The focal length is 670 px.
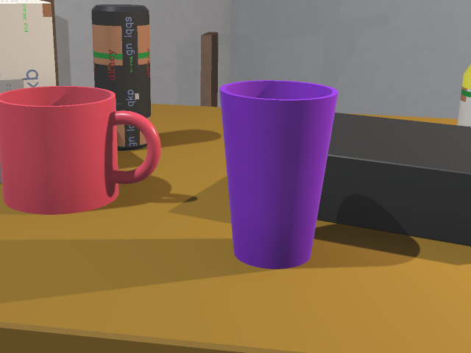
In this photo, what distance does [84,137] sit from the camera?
18.19 inches

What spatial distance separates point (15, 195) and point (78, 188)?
1.79 inches

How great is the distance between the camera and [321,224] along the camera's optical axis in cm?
46.1

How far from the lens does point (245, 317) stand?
33.5 centimetres

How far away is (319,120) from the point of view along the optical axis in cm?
36.3

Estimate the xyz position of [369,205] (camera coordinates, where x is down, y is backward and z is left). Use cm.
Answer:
(2.0, -45.0, -9.0)

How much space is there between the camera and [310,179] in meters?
0.375

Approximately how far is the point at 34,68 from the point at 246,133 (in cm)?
23.6

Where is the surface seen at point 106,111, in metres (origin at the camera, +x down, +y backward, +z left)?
(-0.046, -0.474, 0.092)

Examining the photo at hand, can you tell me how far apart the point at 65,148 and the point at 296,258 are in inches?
7.07

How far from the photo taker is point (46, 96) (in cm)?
52.3

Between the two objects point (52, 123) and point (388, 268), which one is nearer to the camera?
point (388, 268)

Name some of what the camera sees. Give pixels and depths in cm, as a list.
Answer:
- cup [275,167]: 36.5 cm

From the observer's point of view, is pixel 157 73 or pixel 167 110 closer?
pixel 167 110

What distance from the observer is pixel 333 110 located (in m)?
0.372

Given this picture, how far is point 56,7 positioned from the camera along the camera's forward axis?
3.371 metres

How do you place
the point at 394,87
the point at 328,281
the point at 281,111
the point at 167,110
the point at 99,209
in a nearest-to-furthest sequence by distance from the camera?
1. the point at 281,111
2. the point at 328,281
3. the point at 99,209
4. the point at 167,110
5. the point at 394,87

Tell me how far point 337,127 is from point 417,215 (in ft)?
0.398
